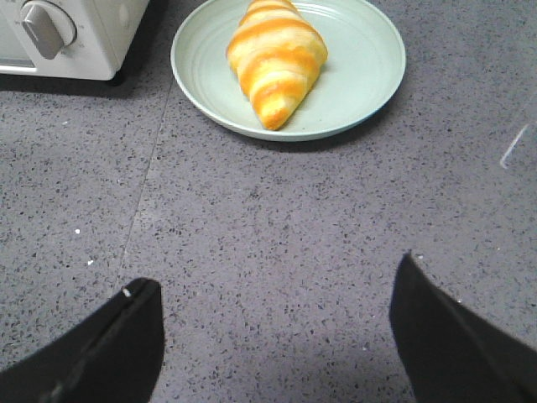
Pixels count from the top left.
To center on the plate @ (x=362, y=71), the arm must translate right.
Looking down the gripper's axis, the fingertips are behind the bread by 9.5 inches.
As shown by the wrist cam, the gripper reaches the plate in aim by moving up.
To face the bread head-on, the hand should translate 0.2 inches right and 2.3 inches up.
